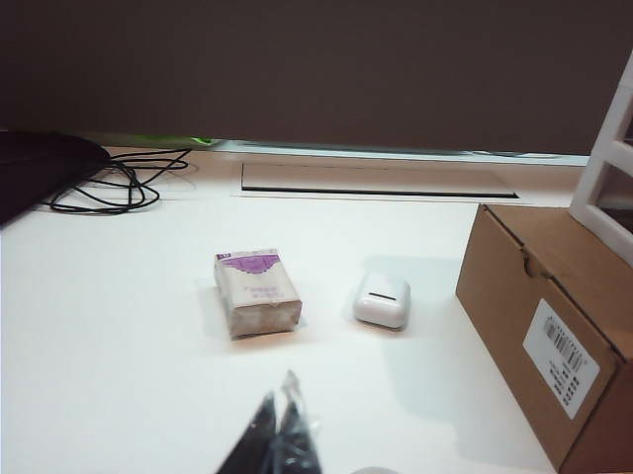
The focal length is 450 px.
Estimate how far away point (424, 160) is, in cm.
70.6
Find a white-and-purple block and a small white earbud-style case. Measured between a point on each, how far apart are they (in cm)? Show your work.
White-and-purple block: at (255, 290), depth: about 32.5 cm
Small white earbud-style case: at (383, 299), depth: about 34.1 cm
Offset in the image plane: about 9.5 cm
Depth offset = 34.1 - 32.5 = 1.6 cm
Straight-line distance = sqrt(offset in the image plane^2 + depth offset^2) = sqrt(9.5^2 + 1.6^2) = 9.6 cm
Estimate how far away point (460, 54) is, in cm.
64.0
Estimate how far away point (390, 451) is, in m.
0.256
